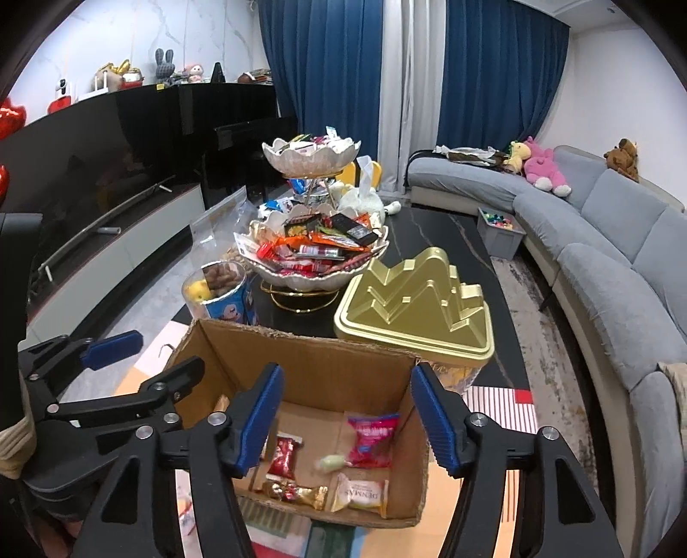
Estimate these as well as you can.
(1) Can you tell me whether the point at <312, 85> or the point at <406, 213> is closer to the camera?
Solution: The point at <406, 213>
(2) Can you tell me whether the point at <462, 370> or the point at <235, 263> is closer to the camera?
Solution: The point at <462, 370>
(3) Can you tell me whether the point at <144, 237> or the point at <386, 95> is closer to the camera?
Solution: The point at <144, 237>
(4) I want to know how far the point at <235, 437> is from the camera.
Solution: 2.8 in
